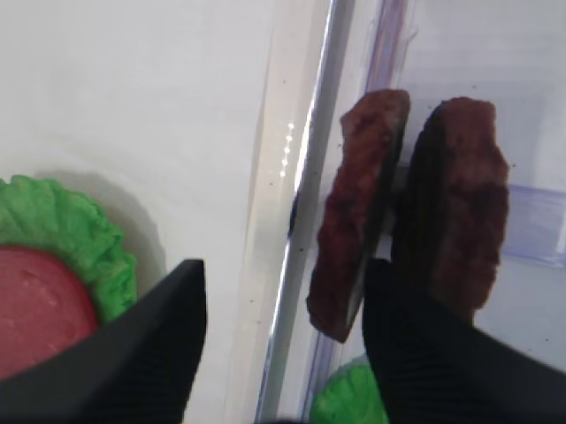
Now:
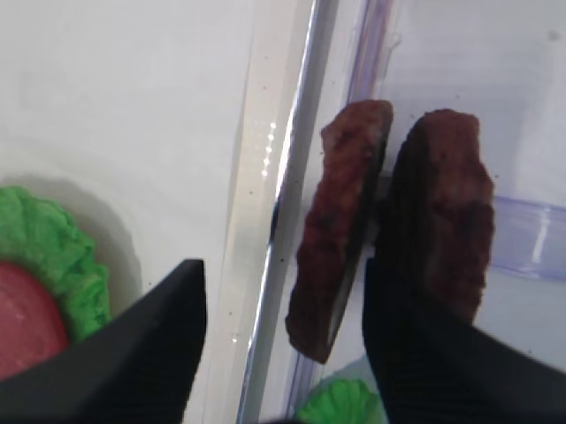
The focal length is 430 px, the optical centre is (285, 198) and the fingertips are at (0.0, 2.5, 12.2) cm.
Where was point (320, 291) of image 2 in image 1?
[340, 272]
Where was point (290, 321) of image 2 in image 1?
[311, 301]
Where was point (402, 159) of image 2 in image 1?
[419, 148]
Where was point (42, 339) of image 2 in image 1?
[73, 324]
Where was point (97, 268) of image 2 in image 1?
[125, 257]
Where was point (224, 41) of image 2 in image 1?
[244, 37]
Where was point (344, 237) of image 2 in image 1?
[363, 218]
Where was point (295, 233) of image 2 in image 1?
[314, 224]
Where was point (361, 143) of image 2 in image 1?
[379, 129]
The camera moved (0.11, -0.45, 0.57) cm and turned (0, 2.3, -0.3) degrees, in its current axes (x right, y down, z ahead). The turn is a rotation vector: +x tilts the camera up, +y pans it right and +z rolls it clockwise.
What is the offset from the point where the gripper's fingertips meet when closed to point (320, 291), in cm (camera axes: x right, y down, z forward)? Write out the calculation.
In image 1: (340, 272)
Lens distortion: small
Corrected for the turn = (340, 272) rotated by (0, -2.3, 0.3) degrees = (322, 272)
Parallax in y = 272 - 291 = -19 px
Pixels from centre = 272 - 198 = 74 px
Depth = (focal length * move down - pixels from centre * move ahead) / parallax = (430 * (-0.45) - 74 * 0.57) / (-19) = (-193.5 - 42.18) / (-19) = -235.68 / (-19) = 12.4 cm
Right of the camera = (x - centre x) * depth / focal length = (320 - 285) * 12.4 / 430 = 1.0 cm
Down from the camera = (y - centre y) * depth / focal length = (291 - 198) * 12.4 / 430 = 2.7 cm
From the fingertips = (right, down, depth) - fingertips = (1.0, 2.7, 12.4) - (0.0, 2.5, 12.2) = (1.0, 0.2, 0.2) cm
Between the fingers? yes
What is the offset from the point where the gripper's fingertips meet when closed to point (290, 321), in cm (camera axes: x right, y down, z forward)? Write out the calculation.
In image 1: (311, 301)
Lens distortion: small
Corrected for the turn = (311, 301) rotated by (0, -2.3, 0.3) degrees = (293, 301)
Parallax in y = 301 - 321 = -20 px
Pixels from centre = 301 - 198 = 103 px
Depth = (focal length * move down - pixels from centre * move ahead) / parallax = (430 * (-0.45) - 103 * 0.57) / (-20) = (-193.5 - 58.71) / (-20) = -252.21 / (-20) = 12.6 cm
Right of the camera = (x - centre x) * depth / focal length = (290 - 285) * 12.6 / 430 = 0.1 cm
Down from the camera = (y - centre y) * depth / focal length = (321 - 198) * 12.6 / 430 = 3.6 cm
From the fingertips = (right, down, depth) - fingertips = (0.1, 3.6, 12.6) - (0.0, 2.5, 12.2) = (0.1, 1.1, 0.4) cm
Between the fingers? maybe
